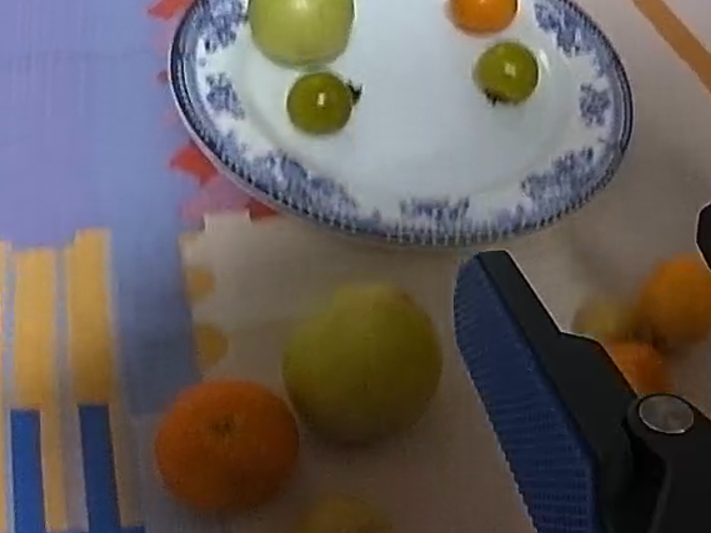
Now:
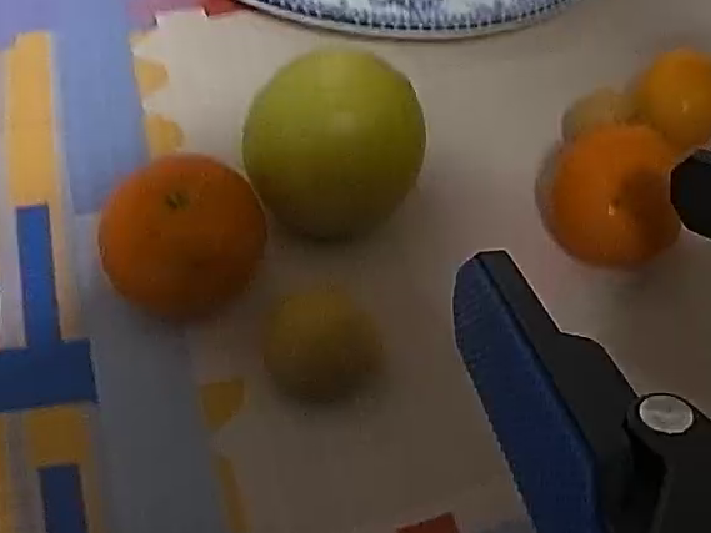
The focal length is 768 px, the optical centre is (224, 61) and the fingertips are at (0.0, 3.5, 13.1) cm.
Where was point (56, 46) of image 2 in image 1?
[112, 245]
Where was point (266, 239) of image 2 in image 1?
[300, 447]
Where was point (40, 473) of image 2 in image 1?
out of view
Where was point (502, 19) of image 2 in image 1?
[523, 227]
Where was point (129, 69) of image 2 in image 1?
[179, 272]
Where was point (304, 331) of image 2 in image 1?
out of view
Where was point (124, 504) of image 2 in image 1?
out of view
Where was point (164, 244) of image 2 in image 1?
[212, 458]
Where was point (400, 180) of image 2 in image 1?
[420, 393]
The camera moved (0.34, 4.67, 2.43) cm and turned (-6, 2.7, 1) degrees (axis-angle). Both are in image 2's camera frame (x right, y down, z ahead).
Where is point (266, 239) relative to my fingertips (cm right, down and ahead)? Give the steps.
In image 1: (300, 447)
Lens distortion: too large to triangulate
Estimated depth ≈ 20.9 cm
Right of the camera = (x − centre x) × depth / focal length = (266 − 224) × 20.9 / 768 = 1.1 cm
Down from the camera = (y − centre y) × depth / focal length = (239 − 61) × 20.9 / 768 = 4.8 cm
Offset = (right, down, depth) − fingertips = (1.1, 4.8, 20.9) − (0.0, 3.5, 13.1) = (1.1, 1.3, 7.8) cm
Between the fingers? no
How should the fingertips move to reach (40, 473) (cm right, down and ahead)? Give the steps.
In image 1: out of view, so can't triangulate
Estimated depth ≈ 16.1 cm
Right of the camera ≈ -4.4 cm
Down from the camera ≈ 9.9 cm
Offset = (right, down, depth) − fingertips = (-4.4, 9.9, 16.1) − (0.0, 3.5, 13.1) = (-4.4, 6.4, 3.0) cm
Between the fingers? no
